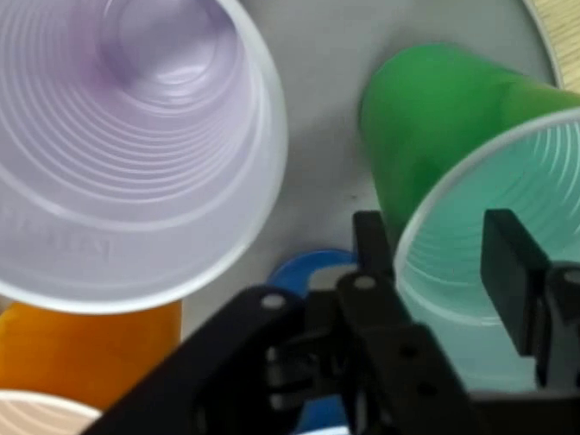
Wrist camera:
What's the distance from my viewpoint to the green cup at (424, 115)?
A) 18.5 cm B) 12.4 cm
A
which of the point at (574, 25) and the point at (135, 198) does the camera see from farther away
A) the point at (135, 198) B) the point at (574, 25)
B
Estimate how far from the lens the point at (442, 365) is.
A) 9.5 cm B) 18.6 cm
A
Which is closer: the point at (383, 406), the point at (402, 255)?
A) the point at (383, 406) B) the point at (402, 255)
A
